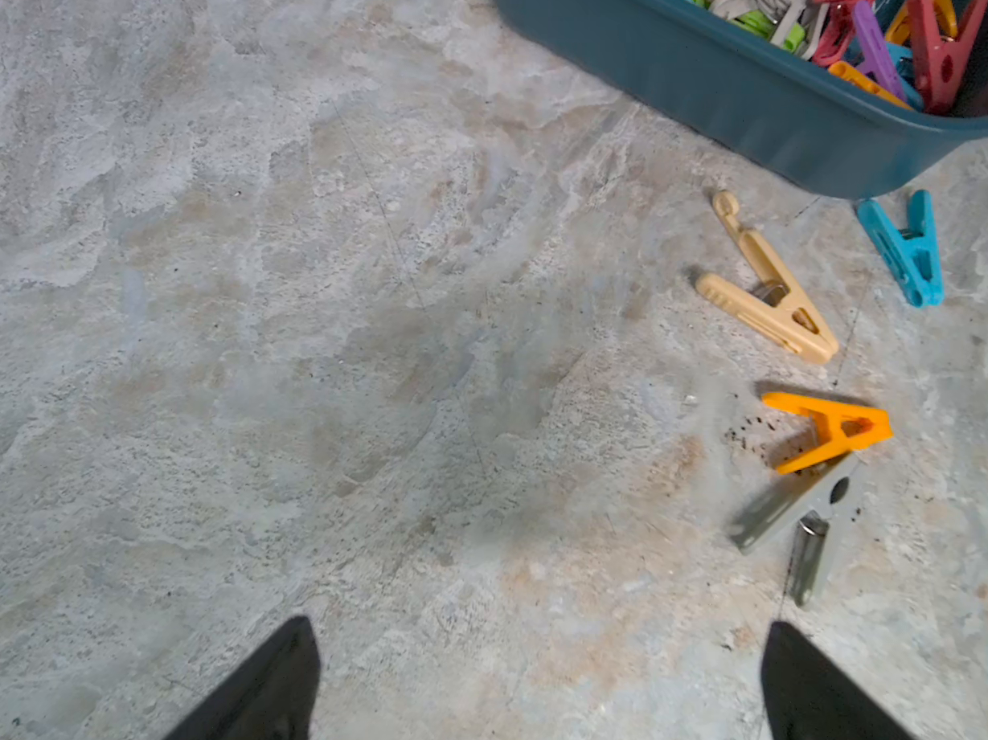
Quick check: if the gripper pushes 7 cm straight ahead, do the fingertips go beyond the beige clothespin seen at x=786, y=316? no
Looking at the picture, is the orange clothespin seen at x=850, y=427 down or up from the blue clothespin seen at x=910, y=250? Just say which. down
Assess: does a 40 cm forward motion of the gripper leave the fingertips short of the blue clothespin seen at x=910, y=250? no
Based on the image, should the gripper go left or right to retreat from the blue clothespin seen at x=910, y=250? left
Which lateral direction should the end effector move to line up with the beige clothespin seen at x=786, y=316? right
